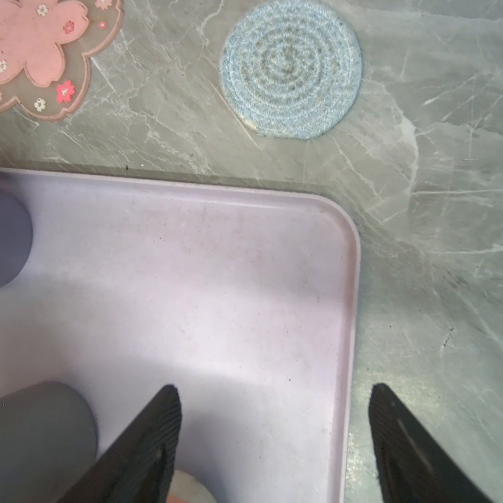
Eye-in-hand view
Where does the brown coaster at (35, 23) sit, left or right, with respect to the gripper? I'm going with left.
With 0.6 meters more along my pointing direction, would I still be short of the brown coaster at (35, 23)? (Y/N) N
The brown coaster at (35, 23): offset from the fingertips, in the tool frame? It's 0.200 meters left, 0.122 meters up and 0.242 meters forward in the gripper's frame.
